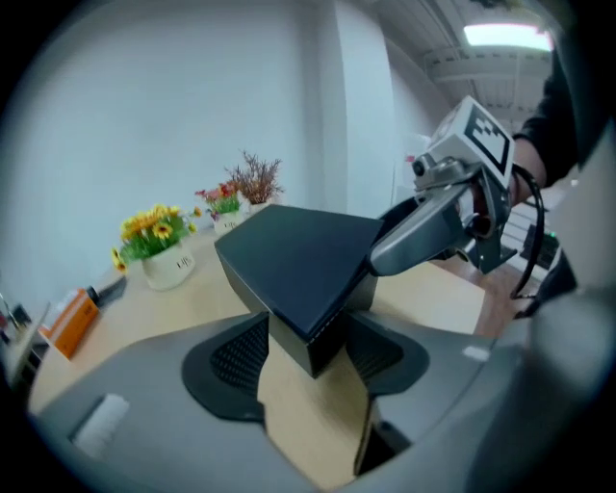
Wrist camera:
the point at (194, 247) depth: 16.7 inches
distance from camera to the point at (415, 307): 7.0 inches
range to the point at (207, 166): 26.1 inches
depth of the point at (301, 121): 31.2 inches
